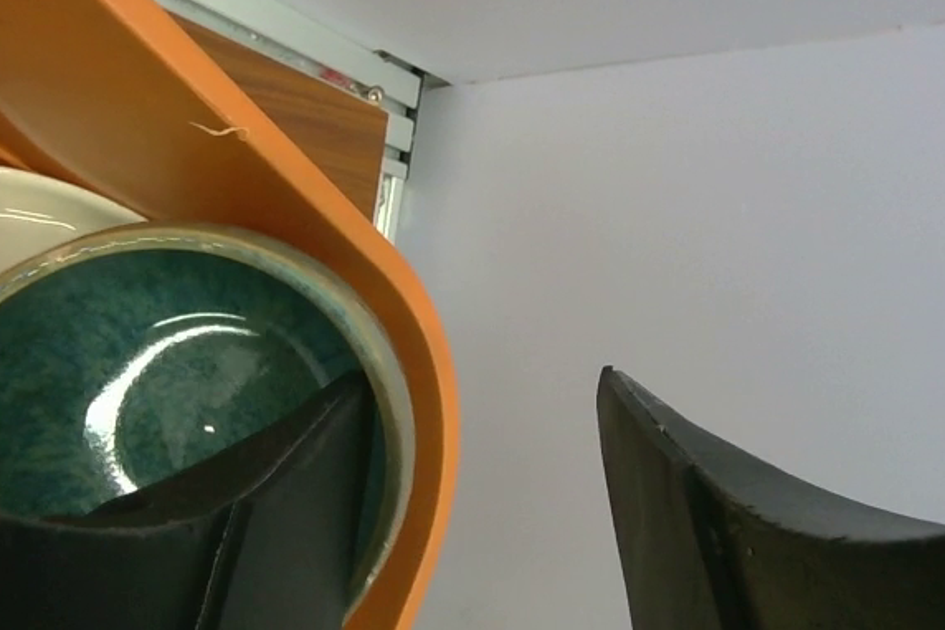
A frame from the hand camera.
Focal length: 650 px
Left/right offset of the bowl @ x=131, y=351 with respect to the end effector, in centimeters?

7.9 left

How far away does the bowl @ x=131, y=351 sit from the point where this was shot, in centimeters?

14.4

